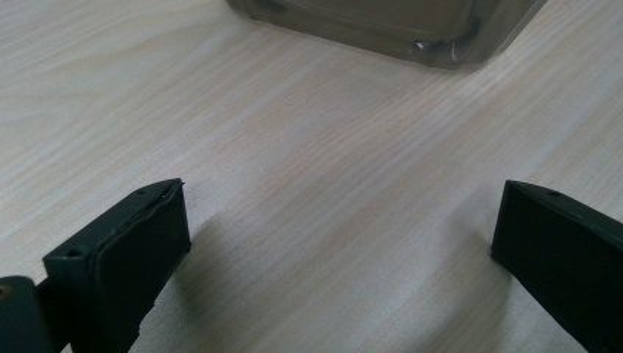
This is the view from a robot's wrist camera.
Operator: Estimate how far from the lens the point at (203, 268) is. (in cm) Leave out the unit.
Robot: 9.7
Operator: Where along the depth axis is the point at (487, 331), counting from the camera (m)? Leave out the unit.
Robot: 0.090
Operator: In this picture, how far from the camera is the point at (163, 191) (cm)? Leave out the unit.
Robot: 7.9
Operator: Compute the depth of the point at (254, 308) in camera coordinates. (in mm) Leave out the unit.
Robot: 92
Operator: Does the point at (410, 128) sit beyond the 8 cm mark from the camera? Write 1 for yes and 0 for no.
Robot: 1
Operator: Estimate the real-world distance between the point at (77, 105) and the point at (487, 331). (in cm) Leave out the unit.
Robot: 16.1
